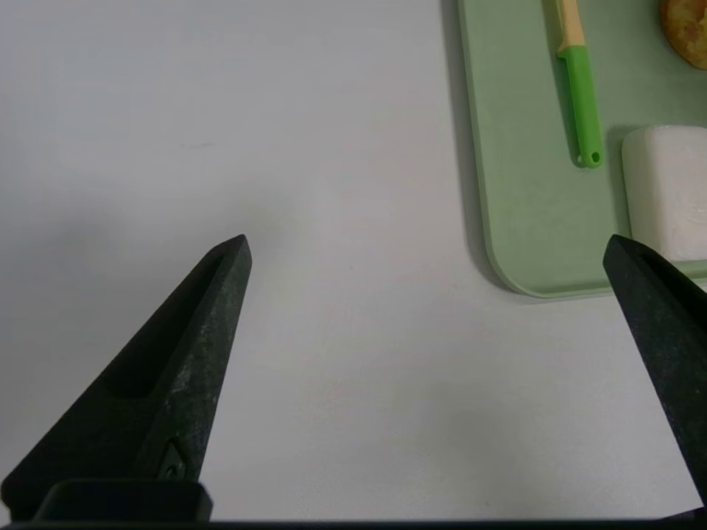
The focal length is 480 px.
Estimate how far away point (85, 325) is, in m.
0.22
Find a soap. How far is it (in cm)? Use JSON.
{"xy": [678, 193], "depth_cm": 28.7}
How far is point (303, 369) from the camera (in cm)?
24.3
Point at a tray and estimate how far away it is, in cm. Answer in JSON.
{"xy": [536, 216], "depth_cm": 28.8}
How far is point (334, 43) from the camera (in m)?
0.27
